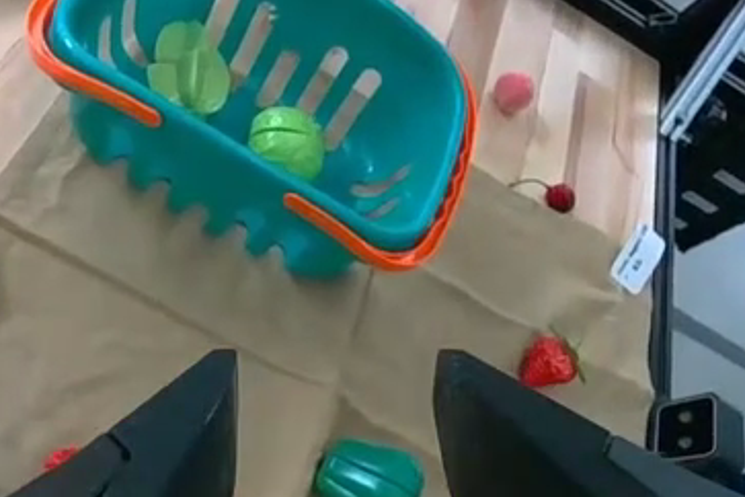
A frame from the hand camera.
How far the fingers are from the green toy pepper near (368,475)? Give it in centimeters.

approx. 24.8 centimeters

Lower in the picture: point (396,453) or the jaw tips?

point (396,453)

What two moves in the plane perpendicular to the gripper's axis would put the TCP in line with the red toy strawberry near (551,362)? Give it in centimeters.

15.8 centimeters right and 14.7 centimeters down

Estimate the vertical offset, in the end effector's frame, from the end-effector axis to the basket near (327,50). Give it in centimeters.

4.2 centimeters up

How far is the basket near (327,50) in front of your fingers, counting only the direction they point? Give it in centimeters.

approx. 35.4 centimeters

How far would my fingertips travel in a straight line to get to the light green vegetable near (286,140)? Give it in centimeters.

approx. 30.8 centimeters

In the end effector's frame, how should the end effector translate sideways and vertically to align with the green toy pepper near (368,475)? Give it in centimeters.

3.1 centimeters right and 15.9 centimeters down

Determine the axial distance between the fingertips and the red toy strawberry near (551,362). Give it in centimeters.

approx. 28.5 centimeters

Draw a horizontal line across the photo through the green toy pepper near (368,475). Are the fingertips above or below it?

above

